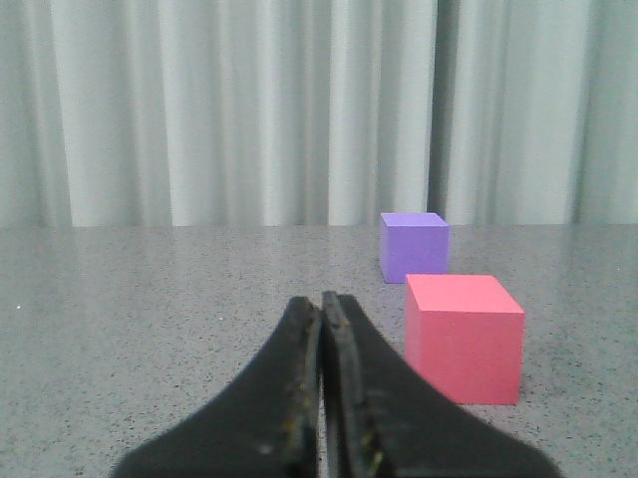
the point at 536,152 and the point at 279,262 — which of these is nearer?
the point at 279,262

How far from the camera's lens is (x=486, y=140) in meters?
0.73

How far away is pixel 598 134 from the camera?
0.73 m

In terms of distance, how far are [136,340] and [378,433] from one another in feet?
1.16

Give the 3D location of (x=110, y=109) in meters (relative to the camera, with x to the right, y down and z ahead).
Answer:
(-0.297, -0.153, 0.697)

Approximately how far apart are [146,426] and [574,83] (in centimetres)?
67.3

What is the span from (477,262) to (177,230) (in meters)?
0.40

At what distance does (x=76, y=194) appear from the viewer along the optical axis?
2.287ft

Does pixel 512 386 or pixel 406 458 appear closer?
pixel 406 458

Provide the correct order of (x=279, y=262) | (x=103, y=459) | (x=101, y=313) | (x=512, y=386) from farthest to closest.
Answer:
(x=279, y=262) > (x=101, y=313) > (x=512, y=386) > (x=103, y=459)

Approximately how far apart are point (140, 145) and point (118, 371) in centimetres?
46.3

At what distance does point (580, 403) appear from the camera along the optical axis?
29.4 cm

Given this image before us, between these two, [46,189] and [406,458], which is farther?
[46,189]

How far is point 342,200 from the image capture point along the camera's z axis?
71.2cm

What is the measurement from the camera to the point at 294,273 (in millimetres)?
516

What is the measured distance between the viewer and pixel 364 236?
0.66m

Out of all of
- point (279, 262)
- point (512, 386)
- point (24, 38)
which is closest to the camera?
point (512, 386)

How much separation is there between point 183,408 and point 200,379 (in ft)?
0.10

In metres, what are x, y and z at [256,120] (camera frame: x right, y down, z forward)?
(-0.090, -0.137, 0.700)

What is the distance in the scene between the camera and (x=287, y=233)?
67.6 cm

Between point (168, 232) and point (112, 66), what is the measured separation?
0.806 ft

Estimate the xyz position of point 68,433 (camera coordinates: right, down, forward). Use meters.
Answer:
(-0.138, 0.119, 0.271)

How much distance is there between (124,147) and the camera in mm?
718
